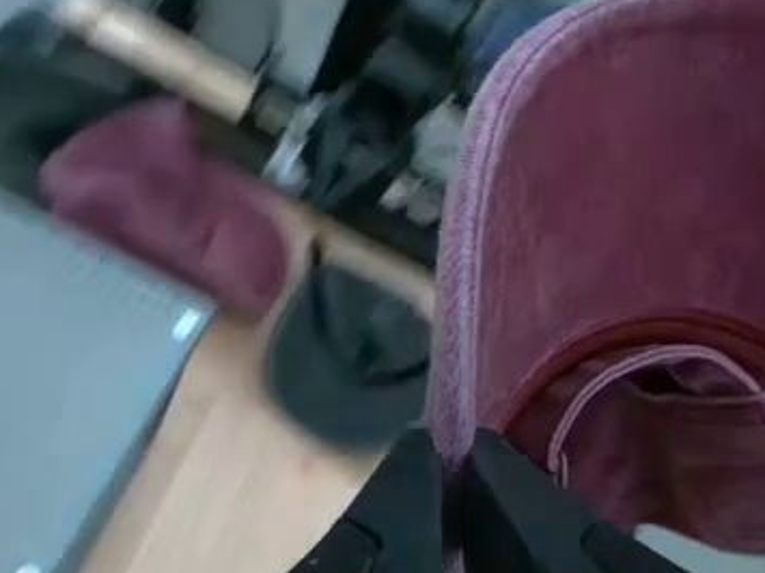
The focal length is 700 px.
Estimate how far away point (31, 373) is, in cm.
34.9
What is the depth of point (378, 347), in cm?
65.4
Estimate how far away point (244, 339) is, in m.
0.615
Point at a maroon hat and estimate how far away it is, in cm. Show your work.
Location: (136, 186)
Edge pixels: (77, 135), (285, 249)
Span in pixels = sqrt((285 - 77)^2 + (249 - 135)^2) = 237 px
True span: about 21.3 cm
Depth = focal length * true span / span in pixels = 700 * 21.3 / 237 = 62.9 cm
